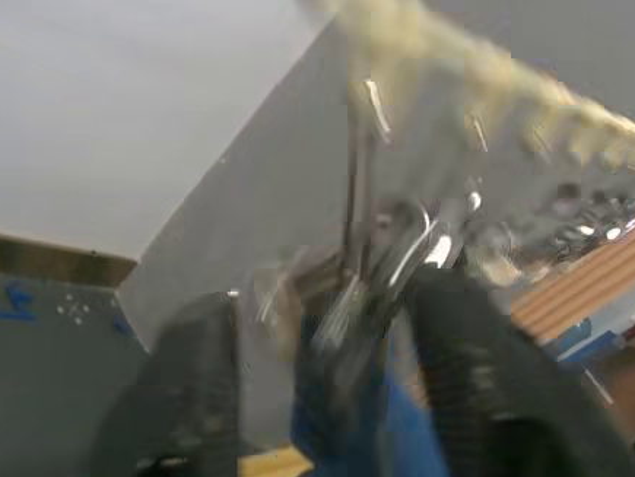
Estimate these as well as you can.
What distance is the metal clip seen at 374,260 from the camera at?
4.2 in.
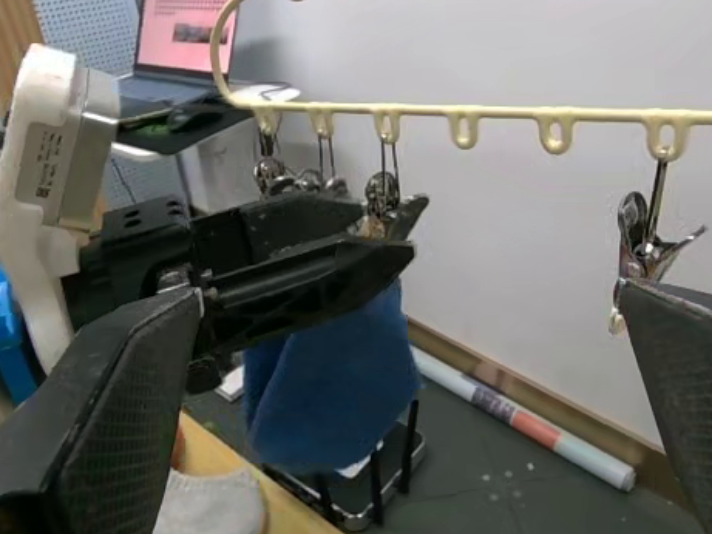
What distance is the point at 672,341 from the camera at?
3.5 in.
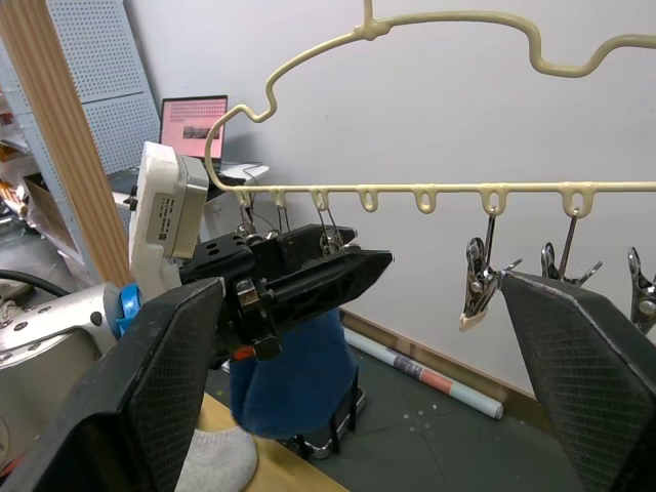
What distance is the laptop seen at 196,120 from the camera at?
51.1 in.
